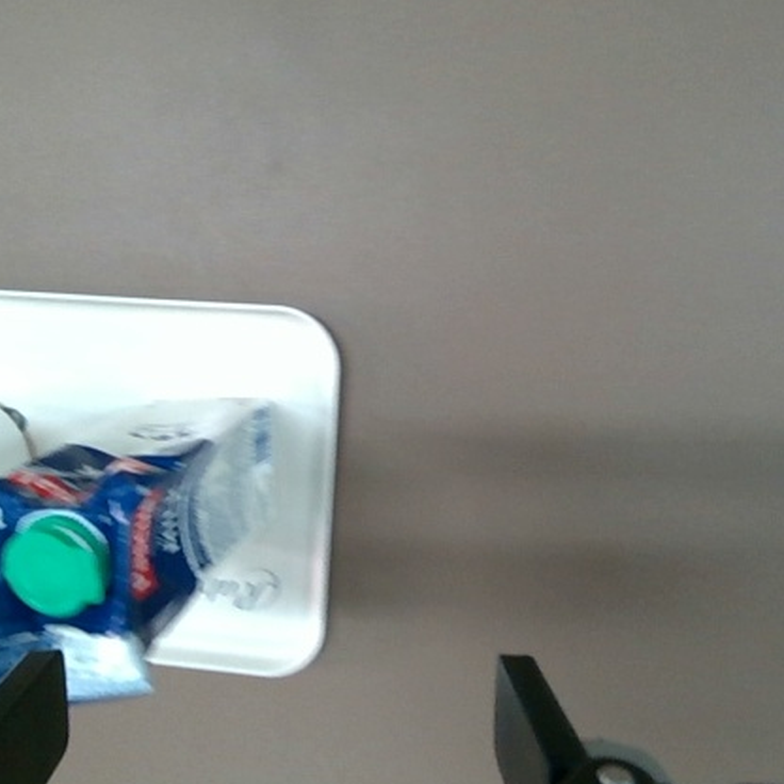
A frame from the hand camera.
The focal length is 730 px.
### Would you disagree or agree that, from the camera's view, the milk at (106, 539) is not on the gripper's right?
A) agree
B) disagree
A

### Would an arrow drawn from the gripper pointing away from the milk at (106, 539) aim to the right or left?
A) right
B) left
A

